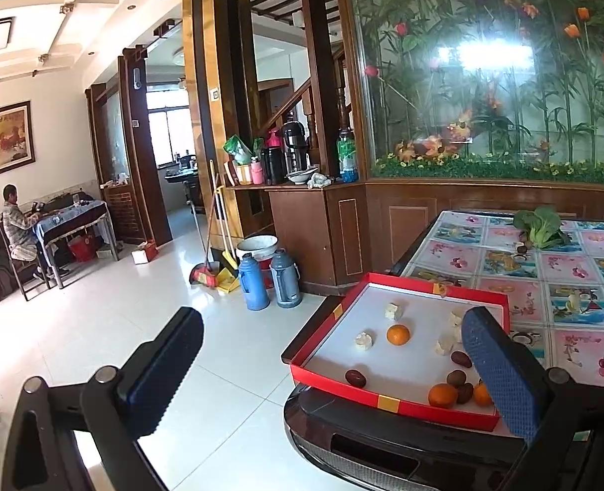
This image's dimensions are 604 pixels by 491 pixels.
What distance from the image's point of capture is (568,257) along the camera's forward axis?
1.618 feet

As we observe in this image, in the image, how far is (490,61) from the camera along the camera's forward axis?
110.1cm

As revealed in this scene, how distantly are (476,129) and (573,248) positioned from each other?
100.1 centimetres

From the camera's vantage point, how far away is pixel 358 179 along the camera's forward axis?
1669mm

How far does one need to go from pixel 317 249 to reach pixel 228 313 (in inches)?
28.04

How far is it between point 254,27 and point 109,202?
10.561 ft

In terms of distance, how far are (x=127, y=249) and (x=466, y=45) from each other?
156.36 inches

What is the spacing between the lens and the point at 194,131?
217.1 cm

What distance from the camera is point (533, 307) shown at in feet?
1.30

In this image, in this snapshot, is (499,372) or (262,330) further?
(262,330)

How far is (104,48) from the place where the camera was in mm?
2752

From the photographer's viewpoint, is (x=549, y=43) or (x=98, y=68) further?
(x=98, y=68)

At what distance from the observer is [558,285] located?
42.2 cm

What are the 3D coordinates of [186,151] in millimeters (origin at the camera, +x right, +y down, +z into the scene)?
(-2118, -1645, 5108)

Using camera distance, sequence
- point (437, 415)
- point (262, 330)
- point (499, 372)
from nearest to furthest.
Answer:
point (499, 372) < point (437, 415) < point (262, 330)

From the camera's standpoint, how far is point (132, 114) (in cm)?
288.9

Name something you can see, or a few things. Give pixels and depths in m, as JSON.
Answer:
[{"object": "red-rimmed white tray", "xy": [387, 403], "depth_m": 0.290}, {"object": "leafy green vegetable", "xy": [542, 228], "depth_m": 0.548}]

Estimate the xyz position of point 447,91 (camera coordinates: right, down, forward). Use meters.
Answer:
(0.732, -0.779, 1.291)
